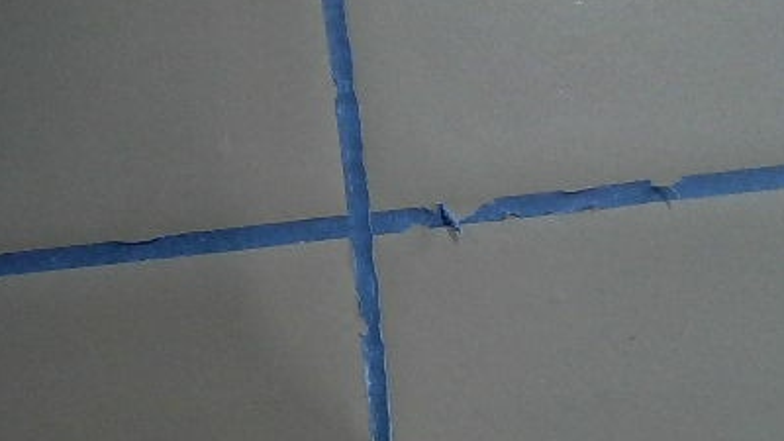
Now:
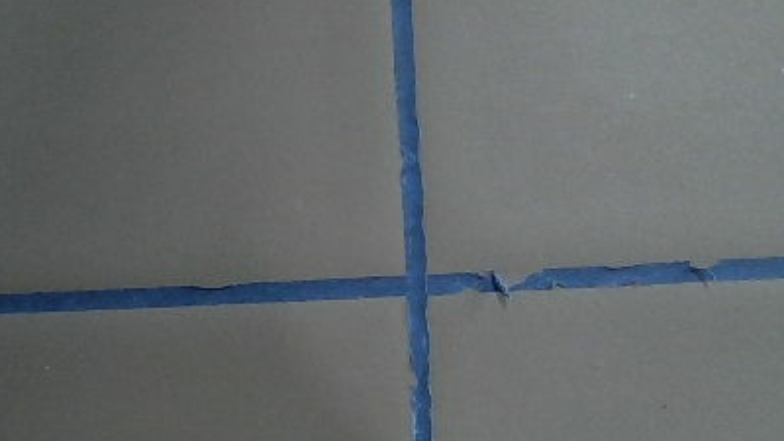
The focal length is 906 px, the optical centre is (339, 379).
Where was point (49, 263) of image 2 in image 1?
out of view
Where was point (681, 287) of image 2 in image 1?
[642, 208]
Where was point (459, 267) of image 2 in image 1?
[405, 202]
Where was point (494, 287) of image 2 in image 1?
[444, 221]
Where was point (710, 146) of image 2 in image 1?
[666, 52]
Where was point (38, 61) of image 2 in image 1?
out of view
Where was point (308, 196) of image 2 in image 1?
[236, 135]
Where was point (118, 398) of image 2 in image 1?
[44, 370]
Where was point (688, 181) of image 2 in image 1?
[645, 92]
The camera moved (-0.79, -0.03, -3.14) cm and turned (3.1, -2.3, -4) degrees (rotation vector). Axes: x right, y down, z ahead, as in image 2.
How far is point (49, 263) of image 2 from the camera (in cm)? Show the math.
Match in image 1: out of view, so can't triangulate
Depth by eye ≈ 44.2 cm
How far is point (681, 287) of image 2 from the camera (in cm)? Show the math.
Match in image 1: (642, 208)
Lens distortion: small
Corrected for the turn = (642, 208) rotated by (-3.1, 2.3, 4) degrees = (690, 279)
Shift in x = 690 - 681 = 9 px, too small to triangulate
Depth by eye ≈ 41.5 cm
